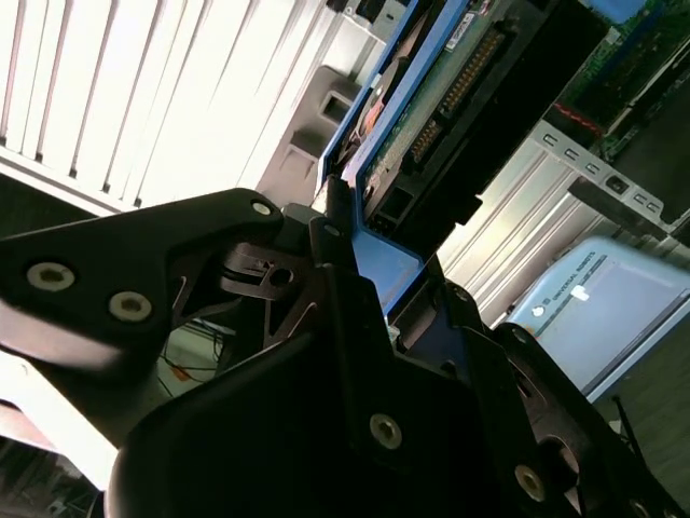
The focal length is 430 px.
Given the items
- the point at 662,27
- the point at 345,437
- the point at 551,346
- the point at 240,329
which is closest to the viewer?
the point at 345,437

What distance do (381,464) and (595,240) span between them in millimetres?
541

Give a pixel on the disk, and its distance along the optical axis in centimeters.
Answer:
(431, 109), 12.6 centimeters

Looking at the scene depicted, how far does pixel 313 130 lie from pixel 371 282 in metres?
0.41

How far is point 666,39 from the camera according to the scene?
37.5 centimetres

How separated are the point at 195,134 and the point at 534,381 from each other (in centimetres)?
46.7

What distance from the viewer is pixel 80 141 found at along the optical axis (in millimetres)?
493

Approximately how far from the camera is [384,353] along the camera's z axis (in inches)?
3.31

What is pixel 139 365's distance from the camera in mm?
69

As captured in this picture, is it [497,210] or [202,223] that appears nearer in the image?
[202,223]

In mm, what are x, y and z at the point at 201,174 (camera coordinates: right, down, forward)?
(-172, -98, 513)

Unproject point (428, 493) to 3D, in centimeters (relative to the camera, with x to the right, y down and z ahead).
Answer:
(1.3, 3.8, 6.7)

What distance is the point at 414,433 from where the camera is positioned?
7.3 cm

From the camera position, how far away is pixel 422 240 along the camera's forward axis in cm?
14.0

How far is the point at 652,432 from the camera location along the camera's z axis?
2.01 meters

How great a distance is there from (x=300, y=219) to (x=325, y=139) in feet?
1.24

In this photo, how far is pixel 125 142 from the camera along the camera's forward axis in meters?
0.49

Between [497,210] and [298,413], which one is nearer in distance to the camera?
[298,413]
